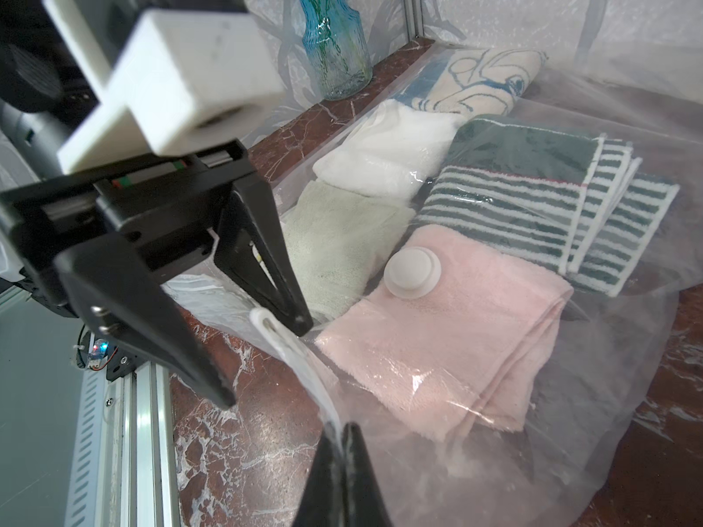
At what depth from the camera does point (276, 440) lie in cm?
29.3

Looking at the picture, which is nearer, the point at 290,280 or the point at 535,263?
the point at 290,280

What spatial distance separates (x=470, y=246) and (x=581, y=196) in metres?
0.123

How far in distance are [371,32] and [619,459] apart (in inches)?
31.33

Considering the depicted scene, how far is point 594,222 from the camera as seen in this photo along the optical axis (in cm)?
28.3

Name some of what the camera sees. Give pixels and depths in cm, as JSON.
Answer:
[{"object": "pink folded towel", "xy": [452, 337], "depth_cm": 23.4}, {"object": "white round valve", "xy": [412, 272], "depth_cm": 27.5}]

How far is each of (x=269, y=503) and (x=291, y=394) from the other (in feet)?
0.291

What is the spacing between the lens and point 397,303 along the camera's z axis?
0.878ft

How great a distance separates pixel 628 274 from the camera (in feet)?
0.877

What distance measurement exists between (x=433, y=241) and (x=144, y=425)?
0.390m

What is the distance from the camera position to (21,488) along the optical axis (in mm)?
346

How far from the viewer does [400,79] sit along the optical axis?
61.0 cm

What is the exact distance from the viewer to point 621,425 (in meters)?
0.226

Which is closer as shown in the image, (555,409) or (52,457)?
(555,409)

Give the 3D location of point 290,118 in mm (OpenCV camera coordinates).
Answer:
(-150, -327, 713)

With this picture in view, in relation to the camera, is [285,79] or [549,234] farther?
[285,79]

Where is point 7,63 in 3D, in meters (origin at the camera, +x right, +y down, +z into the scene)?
(-0.141, -0.076, 0.116)

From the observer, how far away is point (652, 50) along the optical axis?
40.0 centimetres
